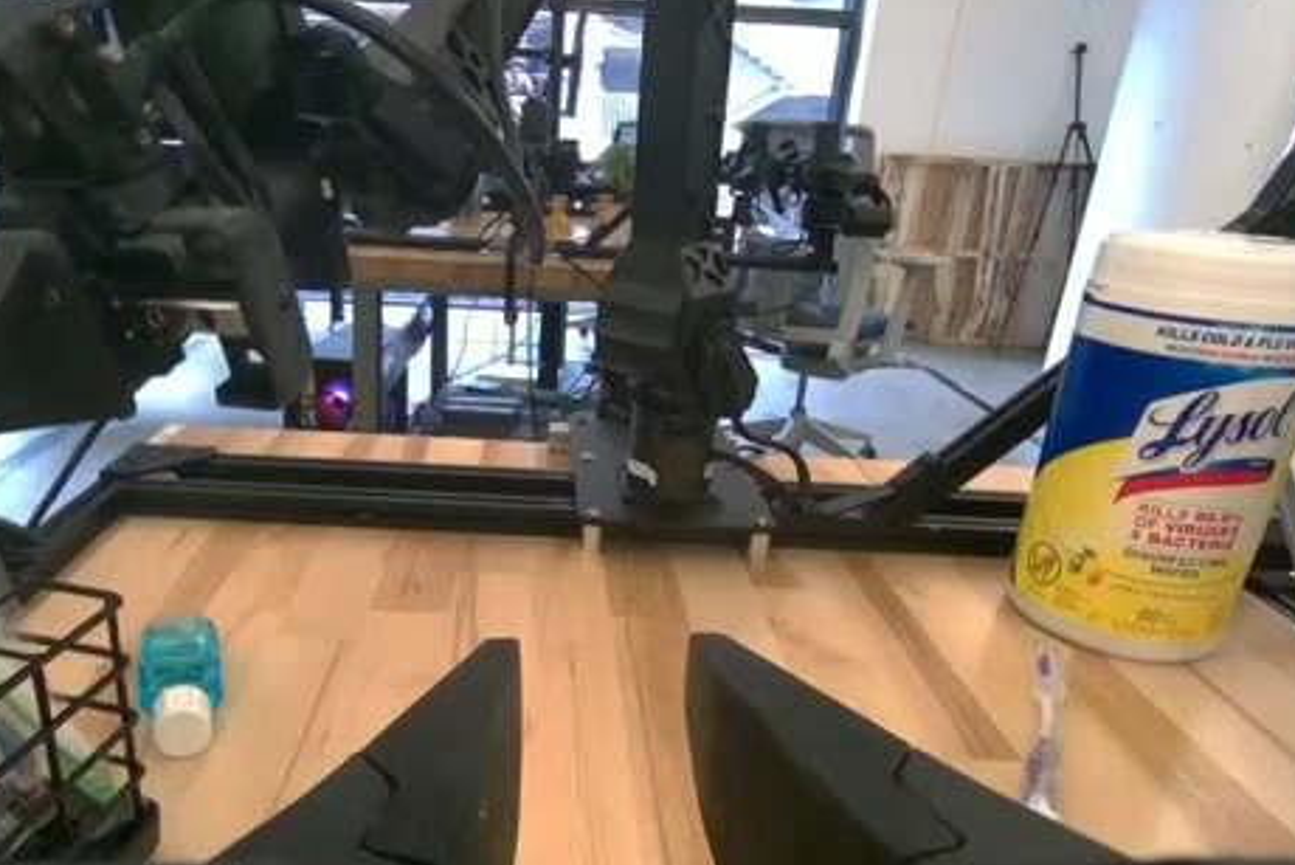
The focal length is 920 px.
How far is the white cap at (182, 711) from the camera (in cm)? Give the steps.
Physical size ~ 2.9 cm
Edges: (182, 686), (182, 756)
Apparent size = 756 - 686 = 70 px
Distance = focal length * physical size / apparent size = 920 * 2.9 / 70 = 38.1 cm
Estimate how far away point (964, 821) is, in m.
0.063
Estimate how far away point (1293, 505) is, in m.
0.532
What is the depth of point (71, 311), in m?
0.266
